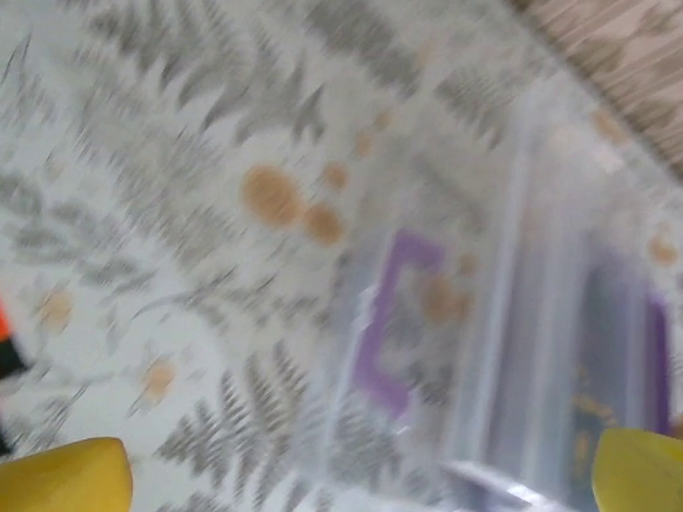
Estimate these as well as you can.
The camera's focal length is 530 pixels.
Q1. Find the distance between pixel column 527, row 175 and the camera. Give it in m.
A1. 0.286 meters.

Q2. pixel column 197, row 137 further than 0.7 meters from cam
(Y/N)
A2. N.

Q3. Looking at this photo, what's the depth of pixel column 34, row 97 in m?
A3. 0.267 meters.

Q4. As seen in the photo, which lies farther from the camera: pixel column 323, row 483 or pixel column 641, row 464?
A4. Pixel column 323, row 483.

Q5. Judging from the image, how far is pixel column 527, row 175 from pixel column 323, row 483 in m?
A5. 0.208 meters.

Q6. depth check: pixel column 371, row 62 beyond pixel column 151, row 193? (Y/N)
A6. Y.

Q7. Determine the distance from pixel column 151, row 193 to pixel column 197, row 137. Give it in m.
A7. 0.048 meters.

